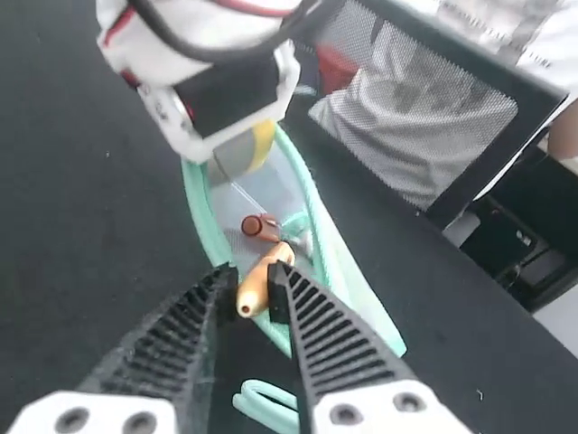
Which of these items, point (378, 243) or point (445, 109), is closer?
point (378, 243)

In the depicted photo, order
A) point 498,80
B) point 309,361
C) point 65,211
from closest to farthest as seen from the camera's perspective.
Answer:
point 309,361
point 65,211
point 498,80

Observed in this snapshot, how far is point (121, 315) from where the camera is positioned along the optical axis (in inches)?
9.63

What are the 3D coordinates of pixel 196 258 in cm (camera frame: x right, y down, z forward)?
(-6.4, 3.4, 29.9)

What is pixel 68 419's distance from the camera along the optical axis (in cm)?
7.2

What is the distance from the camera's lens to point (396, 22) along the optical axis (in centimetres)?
58.0

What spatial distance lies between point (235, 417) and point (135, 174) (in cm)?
20.5

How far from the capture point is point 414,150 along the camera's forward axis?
2.248 feet

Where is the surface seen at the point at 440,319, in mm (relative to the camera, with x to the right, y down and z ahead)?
(140, 97, 368)

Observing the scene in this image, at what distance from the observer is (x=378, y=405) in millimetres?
76

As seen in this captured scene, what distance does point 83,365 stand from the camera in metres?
0.216

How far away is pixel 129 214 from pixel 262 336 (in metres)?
0.132

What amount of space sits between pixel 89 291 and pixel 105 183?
0.332 ft

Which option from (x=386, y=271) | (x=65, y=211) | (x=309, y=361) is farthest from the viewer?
(x=386, y=271)

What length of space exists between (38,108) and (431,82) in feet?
1.724

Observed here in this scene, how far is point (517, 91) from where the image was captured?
0.517 metres

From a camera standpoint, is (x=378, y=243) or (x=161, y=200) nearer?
(x=161, y=200)

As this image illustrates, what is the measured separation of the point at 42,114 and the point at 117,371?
1.083ft

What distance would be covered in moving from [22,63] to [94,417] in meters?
0.418

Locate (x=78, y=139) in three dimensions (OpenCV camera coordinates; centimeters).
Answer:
(-17.0, -5.9, 33.9)

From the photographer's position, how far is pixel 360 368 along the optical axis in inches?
3.42

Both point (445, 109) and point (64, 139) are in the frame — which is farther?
point (445, 109)

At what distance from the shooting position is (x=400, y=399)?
7.9cm
